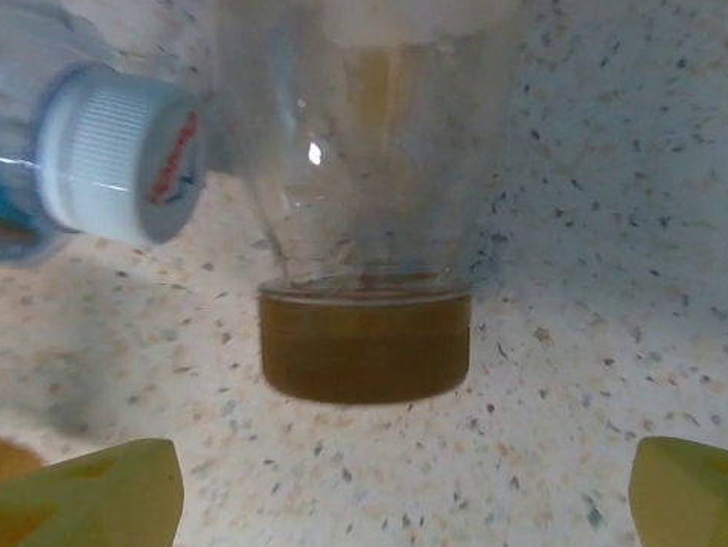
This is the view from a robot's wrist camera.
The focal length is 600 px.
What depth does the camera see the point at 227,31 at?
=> 0.099 meters
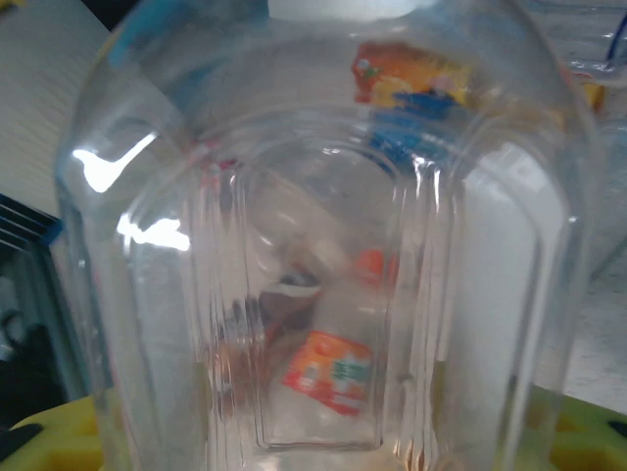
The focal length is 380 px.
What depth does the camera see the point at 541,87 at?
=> 0.286 meters
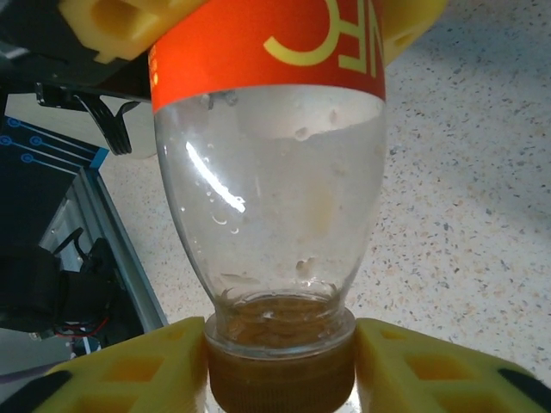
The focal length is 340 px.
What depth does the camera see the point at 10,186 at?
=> 0.602 meters
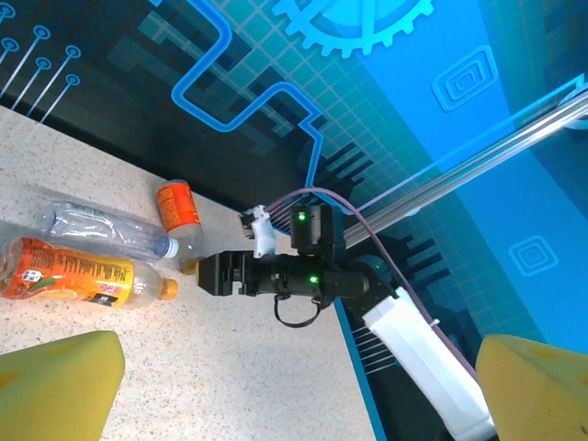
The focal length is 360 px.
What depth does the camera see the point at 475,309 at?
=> 0.818 meters
